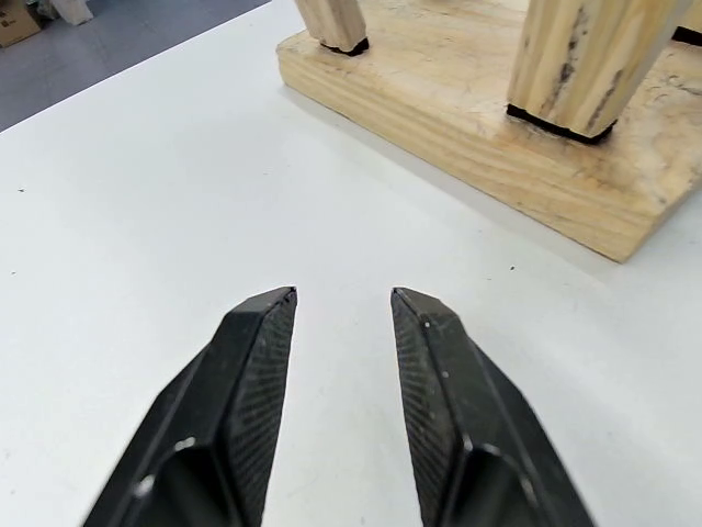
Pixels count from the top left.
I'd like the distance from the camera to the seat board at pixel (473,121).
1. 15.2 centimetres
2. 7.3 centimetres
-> 1.
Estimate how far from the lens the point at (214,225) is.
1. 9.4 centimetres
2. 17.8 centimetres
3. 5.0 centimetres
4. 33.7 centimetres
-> 2.
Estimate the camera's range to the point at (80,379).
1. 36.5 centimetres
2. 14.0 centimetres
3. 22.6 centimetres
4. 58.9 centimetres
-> 2.
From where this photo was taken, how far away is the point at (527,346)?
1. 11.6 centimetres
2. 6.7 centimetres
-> 1.
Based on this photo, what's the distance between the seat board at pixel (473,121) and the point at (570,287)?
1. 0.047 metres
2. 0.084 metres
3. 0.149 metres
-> 2.
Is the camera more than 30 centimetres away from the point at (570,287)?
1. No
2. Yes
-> 1.
